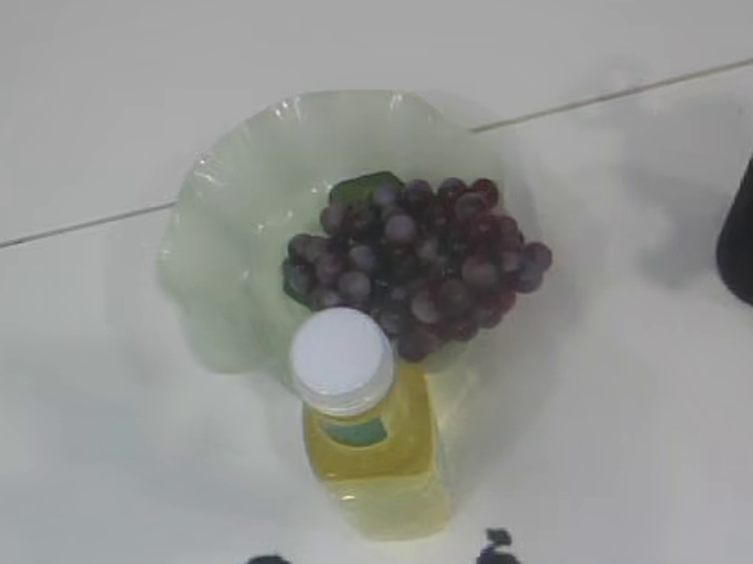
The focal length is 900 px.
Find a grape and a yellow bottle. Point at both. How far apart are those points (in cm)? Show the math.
Grape: at (402, 227), depth ≈ 51.6 cm
Yellow bottle: at (372, 442), depth ≈ 39.6 cm
Offset across the image ≈ 11.6 cm
Depth offset = 51.6 − 39.6 = 12.0 cm
Straight-line distance = √(offset across the image² + depth offset²) = √(11.6² + 12.0²) = 16.7 cm
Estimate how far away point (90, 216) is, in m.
0.656
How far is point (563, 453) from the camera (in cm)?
53.1
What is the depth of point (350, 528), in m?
0.534
